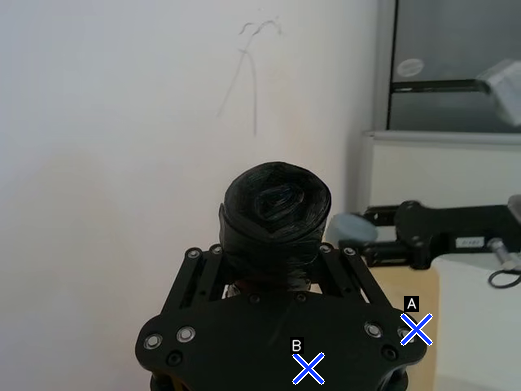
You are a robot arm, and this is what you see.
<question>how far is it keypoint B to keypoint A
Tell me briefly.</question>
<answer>About 41 millimetres apart.</answer>
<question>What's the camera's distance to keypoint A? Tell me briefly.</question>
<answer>Depth: 110 millimetres.</answer>
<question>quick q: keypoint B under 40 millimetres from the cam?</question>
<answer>no</answer>
